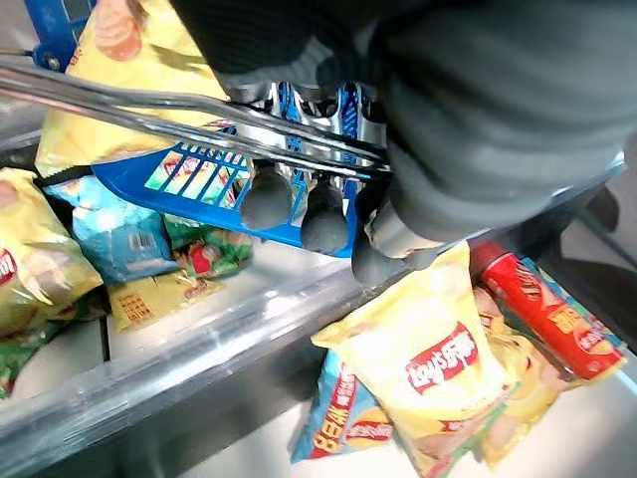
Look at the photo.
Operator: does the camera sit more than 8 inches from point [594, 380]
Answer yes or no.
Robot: Yes.
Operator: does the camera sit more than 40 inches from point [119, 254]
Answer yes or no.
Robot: No.
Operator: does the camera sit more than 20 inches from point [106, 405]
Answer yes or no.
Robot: No.
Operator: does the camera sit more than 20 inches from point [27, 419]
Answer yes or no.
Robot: No.
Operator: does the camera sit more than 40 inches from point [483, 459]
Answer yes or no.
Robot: No.
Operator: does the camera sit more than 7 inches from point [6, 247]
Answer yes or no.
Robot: Yes.
